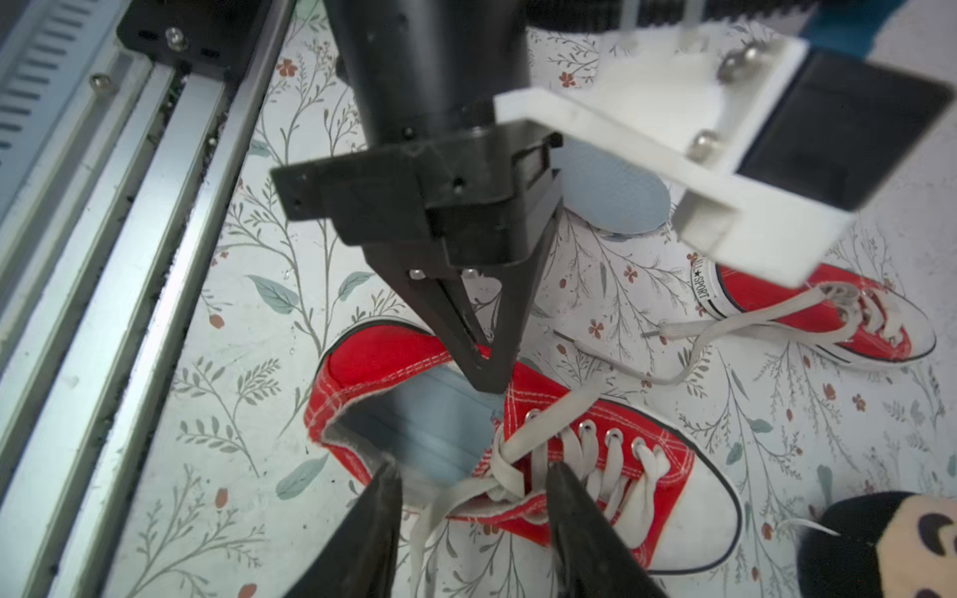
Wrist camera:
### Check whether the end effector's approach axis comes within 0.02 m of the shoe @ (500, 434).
no

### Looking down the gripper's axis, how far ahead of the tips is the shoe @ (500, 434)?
4.6 cm

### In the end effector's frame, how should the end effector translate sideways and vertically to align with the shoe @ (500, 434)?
right 1.1 cm, then down 3.3 cm

